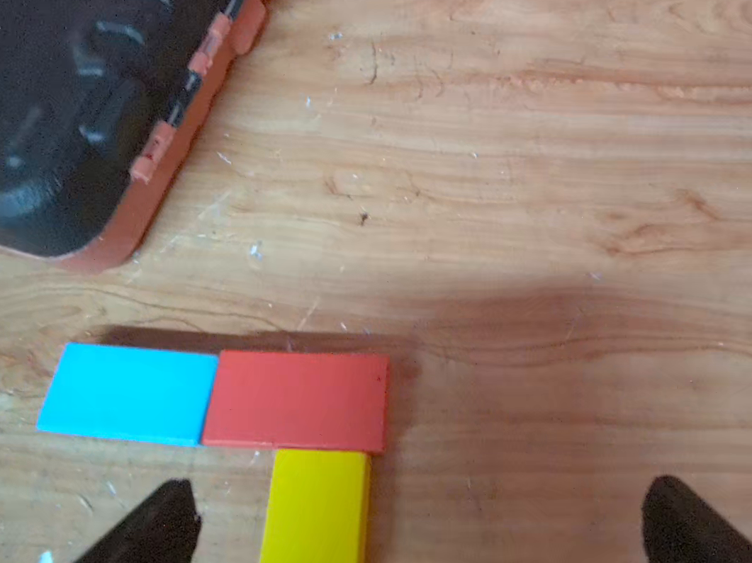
Input: Sighting down the gripper, is the red block seen at (286, 399) within 27 millimetres of that line? (Y/N)
Output: N.
Input: Please estimate how far the red block seen at (286, 399) lies ahead of the gripper tips along its pointing axis. Say it as you would aloud.
Output: Sixty-two millimetres.
Input: Would you say the blue block seen at (120, 393) is left or right of the gripper?
Output: Left.
